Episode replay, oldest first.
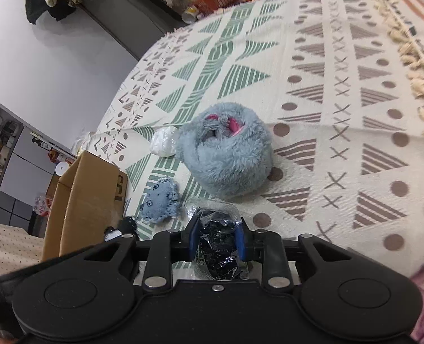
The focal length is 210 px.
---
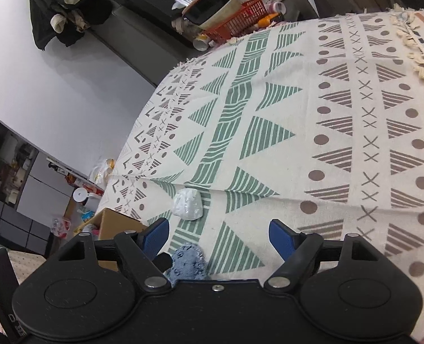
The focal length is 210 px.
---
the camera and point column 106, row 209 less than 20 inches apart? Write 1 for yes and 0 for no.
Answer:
1
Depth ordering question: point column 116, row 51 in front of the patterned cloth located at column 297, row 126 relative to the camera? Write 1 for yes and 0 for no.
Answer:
0
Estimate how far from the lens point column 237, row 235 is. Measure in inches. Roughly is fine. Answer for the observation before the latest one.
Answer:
approximately 4 inches
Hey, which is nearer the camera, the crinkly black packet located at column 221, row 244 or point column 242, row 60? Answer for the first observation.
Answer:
the crinkly black packet located at column 221, row 244
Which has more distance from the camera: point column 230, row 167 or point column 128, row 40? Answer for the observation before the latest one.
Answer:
point column 128, row 40
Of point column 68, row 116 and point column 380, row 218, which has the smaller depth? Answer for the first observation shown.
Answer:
point column 380, row 218
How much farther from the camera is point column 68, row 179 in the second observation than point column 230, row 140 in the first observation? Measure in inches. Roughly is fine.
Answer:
73 inches
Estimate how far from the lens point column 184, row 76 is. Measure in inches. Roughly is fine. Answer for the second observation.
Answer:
approximately 22 inches
